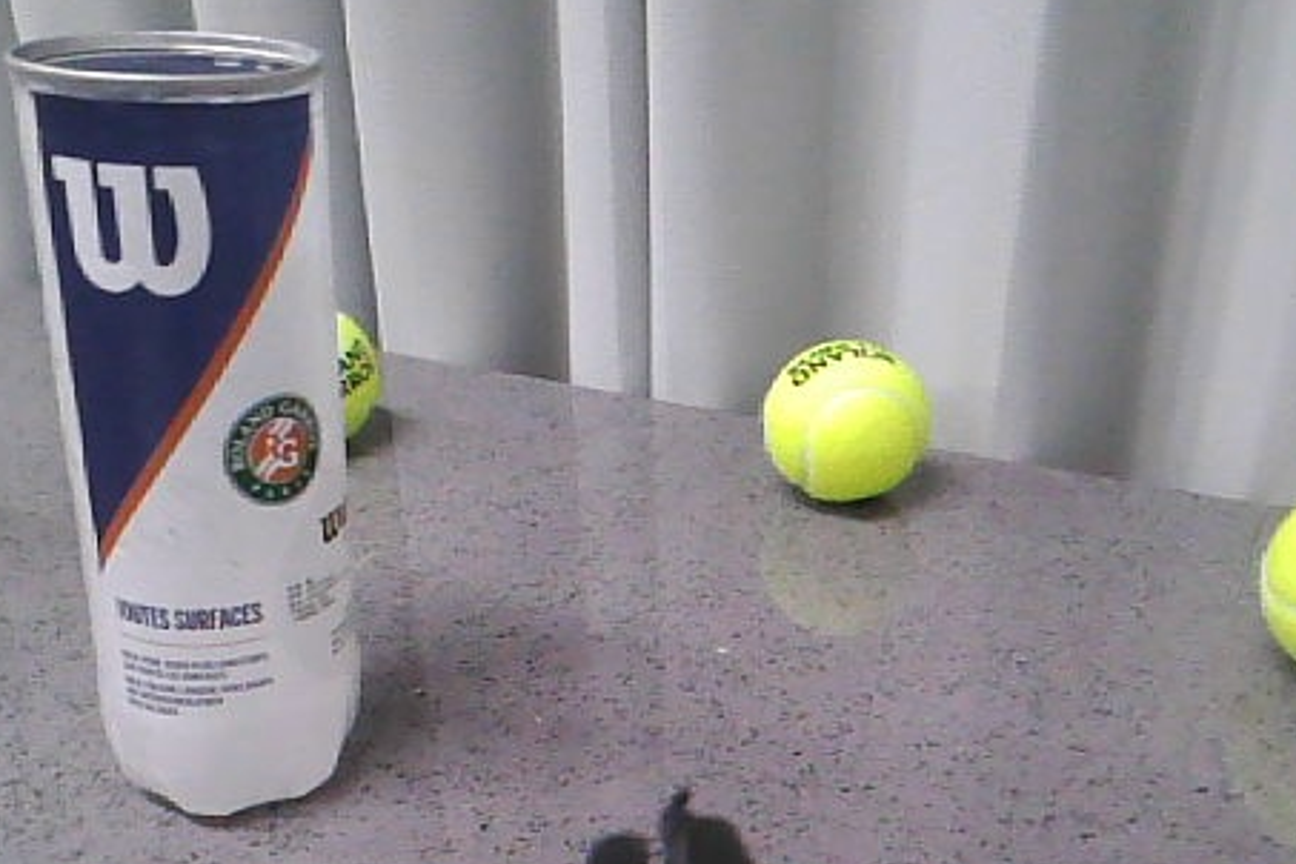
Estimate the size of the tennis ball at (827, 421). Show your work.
Actual size: about 6.6 cm
Opposite edges: (765, 421), (928, 421)
Size in the image = 928 - 765 = 163 px
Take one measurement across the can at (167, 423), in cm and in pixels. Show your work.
Actual size: about 6.8 cm
Opposite edges: (63, 431), (342, 412)
Size in the image = sqrt((342 - 63)^2 + (431 - 412)^2) = 280 px
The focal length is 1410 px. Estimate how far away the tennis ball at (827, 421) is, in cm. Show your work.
Distance from the camera = focal length * actual size / size in the image = 1410 * 6.6 / 163 = 57.1 cm
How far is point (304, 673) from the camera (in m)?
0.397
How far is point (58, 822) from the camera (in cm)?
41.6
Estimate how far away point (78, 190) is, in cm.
31.4
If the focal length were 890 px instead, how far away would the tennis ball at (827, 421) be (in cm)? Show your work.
Distance from the camera = focal length * actual size / size in the image = 890 * 6.6 / 163 = 36.0 cm
